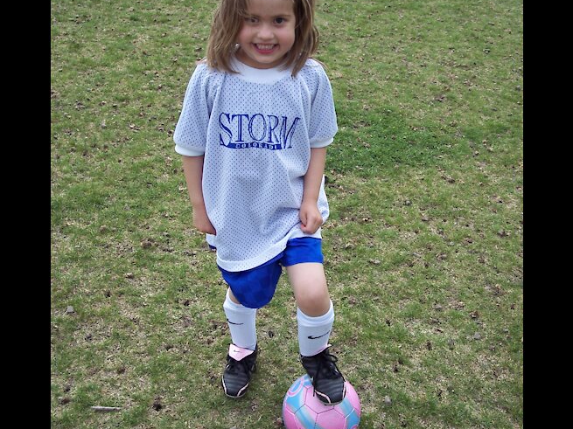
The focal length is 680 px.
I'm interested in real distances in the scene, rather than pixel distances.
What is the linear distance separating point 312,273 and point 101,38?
573 centimetres

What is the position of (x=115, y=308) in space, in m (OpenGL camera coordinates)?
(-1.01, -0.55, -4.02)

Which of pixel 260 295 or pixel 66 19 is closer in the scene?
pixel 260 295

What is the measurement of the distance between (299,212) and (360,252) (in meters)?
1.70

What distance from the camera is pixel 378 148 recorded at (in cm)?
584

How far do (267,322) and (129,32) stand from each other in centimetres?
507

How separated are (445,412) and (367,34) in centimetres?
590

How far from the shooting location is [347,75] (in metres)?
7.21

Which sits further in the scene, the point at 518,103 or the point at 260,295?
the point at 518,103

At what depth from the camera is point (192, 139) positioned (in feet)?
9.42

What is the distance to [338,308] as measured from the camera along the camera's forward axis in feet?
13.4

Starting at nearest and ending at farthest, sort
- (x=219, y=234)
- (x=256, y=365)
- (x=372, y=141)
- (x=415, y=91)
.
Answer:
1. (x=219, y=234)
2. (x=256, y=365)
3. (x=372, y=141)
4. (x=415, y=91)

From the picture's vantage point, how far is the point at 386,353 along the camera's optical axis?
381 centimetres

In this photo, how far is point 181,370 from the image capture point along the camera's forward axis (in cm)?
363

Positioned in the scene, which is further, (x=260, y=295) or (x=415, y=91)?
(x=415, y=91)

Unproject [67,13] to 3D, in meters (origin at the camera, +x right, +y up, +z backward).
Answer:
(-2.67, 2.46, -8.31)

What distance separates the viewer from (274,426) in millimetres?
3314

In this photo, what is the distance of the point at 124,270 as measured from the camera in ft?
14.2

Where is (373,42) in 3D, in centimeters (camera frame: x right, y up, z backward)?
(104, 207, -816)

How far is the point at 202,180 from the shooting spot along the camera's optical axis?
298 cm

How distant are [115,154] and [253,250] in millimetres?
2944

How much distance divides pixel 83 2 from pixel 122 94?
2913mm

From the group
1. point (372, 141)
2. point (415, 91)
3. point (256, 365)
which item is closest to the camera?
point (256, 365)
